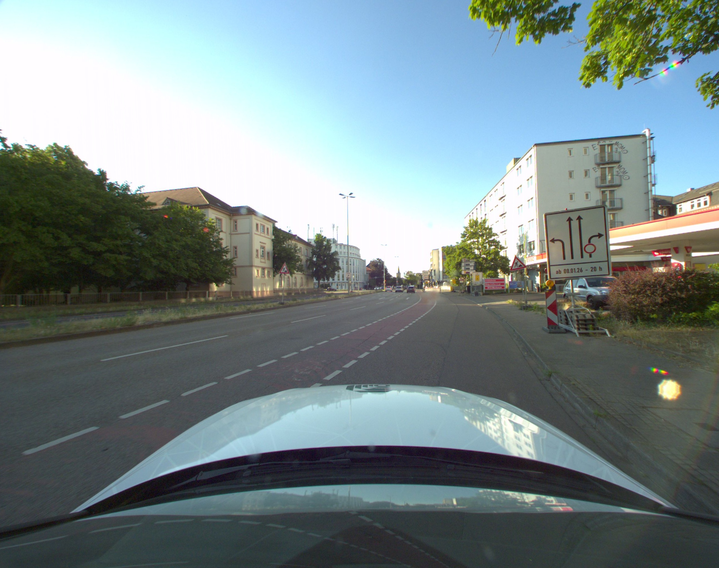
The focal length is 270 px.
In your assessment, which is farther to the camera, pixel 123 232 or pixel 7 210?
pixel 123 232

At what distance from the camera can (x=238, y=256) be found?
4073cm

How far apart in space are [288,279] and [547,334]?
5762 cm

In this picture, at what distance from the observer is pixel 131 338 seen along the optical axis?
25.5 ft

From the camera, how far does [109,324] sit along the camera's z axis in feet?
28.7

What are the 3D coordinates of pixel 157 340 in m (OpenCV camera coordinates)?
(-5.75, 1.60, 7.46)

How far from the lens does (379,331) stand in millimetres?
8963

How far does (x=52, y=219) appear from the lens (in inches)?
771

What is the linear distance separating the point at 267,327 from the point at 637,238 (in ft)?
66.9

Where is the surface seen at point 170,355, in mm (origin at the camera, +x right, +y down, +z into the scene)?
(-4232, 1569, 5869)

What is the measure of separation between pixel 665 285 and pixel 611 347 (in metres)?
3.34

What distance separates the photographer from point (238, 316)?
13329 mm

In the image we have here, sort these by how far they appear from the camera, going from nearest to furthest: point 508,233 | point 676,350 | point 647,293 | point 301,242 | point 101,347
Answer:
point 676,350
point 101,347
point 647,293
point 508,233
point 301,242

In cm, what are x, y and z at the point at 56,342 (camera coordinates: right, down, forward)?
(-827, 158, 721)

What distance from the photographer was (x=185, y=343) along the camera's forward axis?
7013mm

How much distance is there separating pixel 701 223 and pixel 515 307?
349 inches

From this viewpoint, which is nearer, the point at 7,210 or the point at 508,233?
the point at 7,210

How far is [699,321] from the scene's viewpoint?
6673 millimetres

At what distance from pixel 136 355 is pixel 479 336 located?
858cm

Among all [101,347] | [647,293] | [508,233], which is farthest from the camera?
[508,233]

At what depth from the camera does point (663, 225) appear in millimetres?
14254

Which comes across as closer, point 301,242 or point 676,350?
point 676,350

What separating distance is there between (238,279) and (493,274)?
36.3 m
